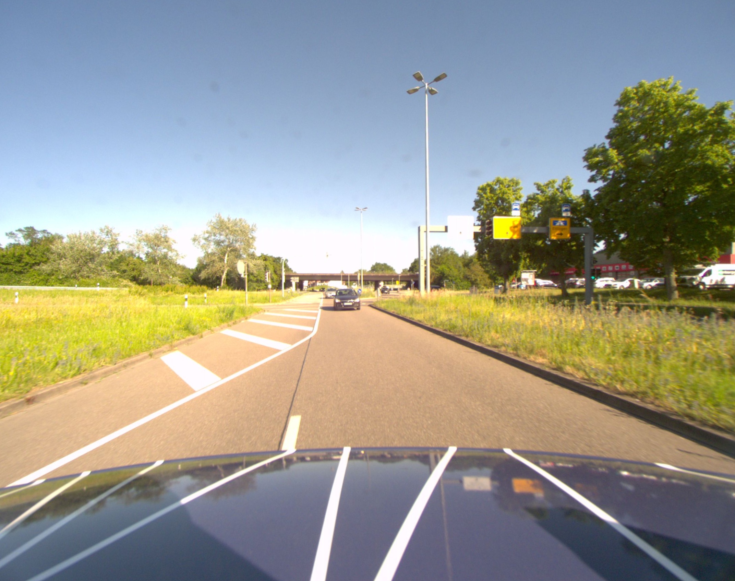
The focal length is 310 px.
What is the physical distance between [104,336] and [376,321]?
972 cm

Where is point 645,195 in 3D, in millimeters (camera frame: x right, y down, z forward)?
(18674, -6427, 22546)

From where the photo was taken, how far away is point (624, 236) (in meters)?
27.7

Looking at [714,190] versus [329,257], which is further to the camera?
[329,257]

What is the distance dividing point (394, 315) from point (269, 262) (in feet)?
222

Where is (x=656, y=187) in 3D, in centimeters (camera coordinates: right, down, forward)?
(1874, -675, 2184)

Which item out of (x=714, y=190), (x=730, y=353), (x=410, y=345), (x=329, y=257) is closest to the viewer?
(x=730, y=353)

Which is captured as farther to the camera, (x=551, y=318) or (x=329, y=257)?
(x=329, y=257)

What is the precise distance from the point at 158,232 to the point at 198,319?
48.7 m

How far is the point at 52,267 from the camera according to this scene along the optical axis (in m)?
40.3

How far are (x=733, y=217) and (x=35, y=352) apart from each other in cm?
3130

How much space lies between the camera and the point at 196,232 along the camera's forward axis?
212 ft

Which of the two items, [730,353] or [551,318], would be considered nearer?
[730,353]

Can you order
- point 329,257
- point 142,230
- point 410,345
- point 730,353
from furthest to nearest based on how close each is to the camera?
point 142,230 > point 329,257 > point 410,345 > point 730,353

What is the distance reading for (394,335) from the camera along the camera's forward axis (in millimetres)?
10273

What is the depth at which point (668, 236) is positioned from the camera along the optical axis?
23823 millimetres

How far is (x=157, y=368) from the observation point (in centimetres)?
653

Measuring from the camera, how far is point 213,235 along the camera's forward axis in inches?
2716

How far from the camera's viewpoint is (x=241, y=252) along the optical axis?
61019 millimetres

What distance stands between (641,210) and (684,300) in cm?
1007

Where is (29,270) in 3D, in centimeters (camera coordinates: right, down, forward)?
(-4659, -279, 3978)

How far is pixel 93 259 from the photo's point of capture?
4786cm

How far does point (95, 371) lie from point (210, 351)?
112 inches
